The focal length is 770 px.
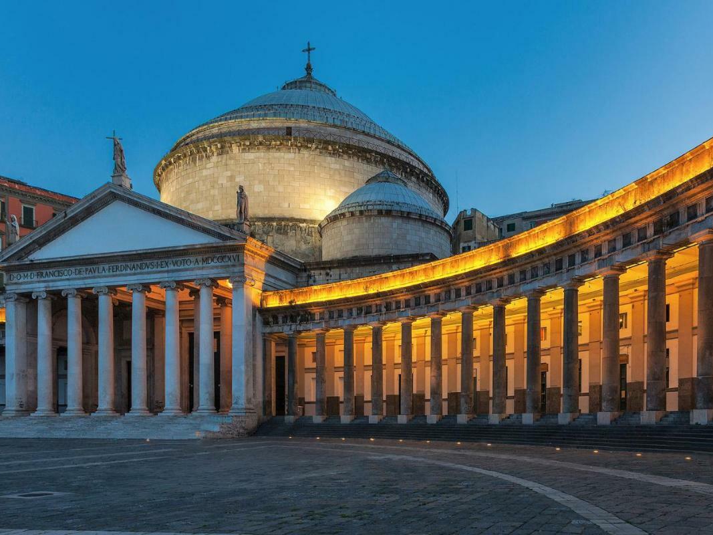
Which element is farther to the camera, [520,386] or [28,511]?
[520,386]

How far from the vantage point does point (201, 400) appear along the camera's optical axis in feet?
163

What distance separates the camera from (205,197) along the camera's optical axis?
225 feet

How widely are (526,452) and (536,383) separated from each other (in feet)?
30.7

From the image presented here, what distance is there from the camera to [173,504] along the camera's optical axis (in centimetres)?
1495

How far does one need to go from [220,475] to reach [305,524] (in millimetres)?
9328

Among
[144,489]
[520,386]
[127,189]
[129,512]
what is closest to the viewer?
[129,512]

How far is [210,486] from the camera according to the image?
18.2m

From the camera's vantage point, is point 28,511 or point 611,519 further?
point 28,511

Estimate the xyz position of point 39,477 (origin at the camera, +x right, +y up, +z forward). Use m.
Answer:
(-9.03, -5.96, 21.80)

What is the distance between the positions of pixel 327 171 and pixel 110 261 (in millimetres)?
23099

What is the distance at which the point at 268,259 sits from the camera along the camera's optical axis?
53365mm

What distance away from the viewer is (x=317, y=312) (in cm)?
5162

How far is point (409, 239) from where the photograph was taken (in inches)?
2431

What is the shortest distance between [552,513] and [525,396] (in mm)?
30207

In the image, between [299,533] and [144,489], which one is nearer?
[299,533]

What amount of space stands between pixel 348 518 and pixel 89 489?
831cm

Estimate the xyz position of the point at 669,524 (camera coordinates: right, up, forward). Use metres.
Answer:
(4.51, -3.71, 11.23)

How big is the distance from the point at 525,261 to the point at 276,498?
79.1 feet

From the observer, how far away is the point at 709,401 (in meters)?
25.7

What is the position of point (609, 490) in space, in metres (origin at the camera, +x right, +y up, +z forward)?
(4.97, -4.39, 15.30)

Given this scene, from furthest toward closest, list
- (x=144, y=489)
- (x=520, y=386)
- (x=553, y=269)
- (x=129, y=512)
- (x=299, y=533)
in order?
(x=520, y=386) > (x=553, y=269) > (x=144, y=489) > (x=129, y=512) > (x=299, y=533)

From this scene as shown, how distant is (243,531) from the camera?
1158cm
